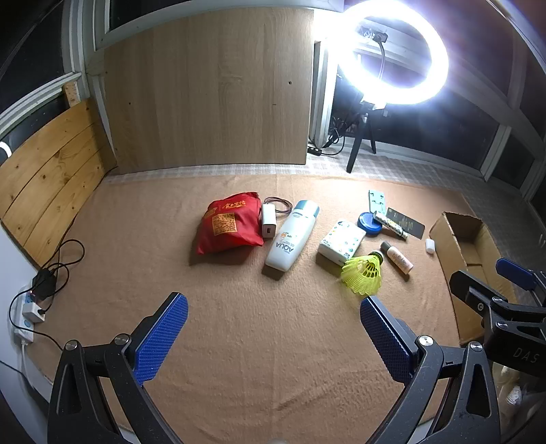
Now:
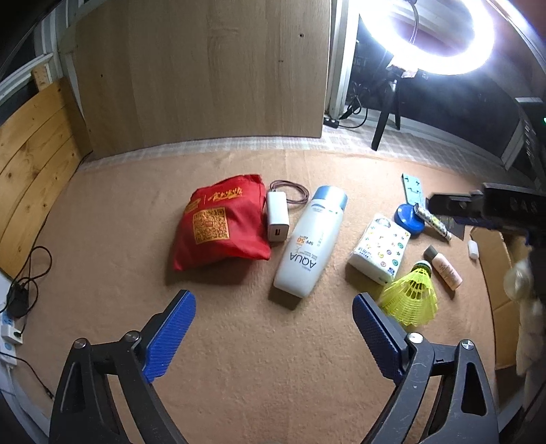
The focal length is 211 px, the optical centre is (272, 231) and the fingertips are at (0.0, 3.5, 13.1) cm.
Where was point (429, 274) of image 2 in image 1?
[380, 259]
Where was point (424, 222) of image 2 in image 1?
[381, 224]
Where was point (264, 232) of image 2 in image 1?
[259, 230]
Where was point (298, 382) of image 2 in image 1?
[281, 329]
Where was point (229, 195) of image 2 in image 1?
[237, 205]
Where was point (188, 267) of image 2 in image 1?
[208, 251]
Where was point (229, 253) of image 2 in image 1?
[237, 241]
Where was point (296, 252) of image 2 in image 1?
[280, 242]
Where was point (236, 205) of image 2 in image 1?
[241, 212]
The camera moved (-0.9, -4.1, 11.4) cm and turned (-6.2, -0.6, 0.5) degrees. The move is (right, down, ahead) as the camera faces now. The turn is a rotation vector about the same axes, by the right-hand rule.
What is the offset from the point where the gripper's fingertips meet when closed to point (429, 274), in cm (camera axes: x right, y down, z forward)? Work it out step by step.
In image 1: (380, 259)
Lens distortion: too large to triangulate
Depth by eye ~ 19.9 cm
Right of the camera ~ 19.0 cm
Down from the camera ~ 5.2 cm
Offset = (right, down, depth) - fingertips = (19.0, 5.2, 19.9) - (0.0, 3.5, 13.1) = (19.0, 1.7, 6.8) cm
Would the fingertips close on that exact spot? no
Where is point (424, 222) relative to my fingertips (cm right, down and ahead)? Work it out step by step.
In image 1: (381, 224)
Lens distortion: too large to triangulate
Depth by eye ~ 25.9 cm
Right of the camera ~ 23.0 cm
Down from the camera ~ -1.4 cm
Offset = (right, down, depth) - fingertips = (23.0, -1.4, 25.9) - (0.0, 3.5, 13.1) = (23.0, -4.9, 12.8) cm
Would the fingertips close on that exact spot? no
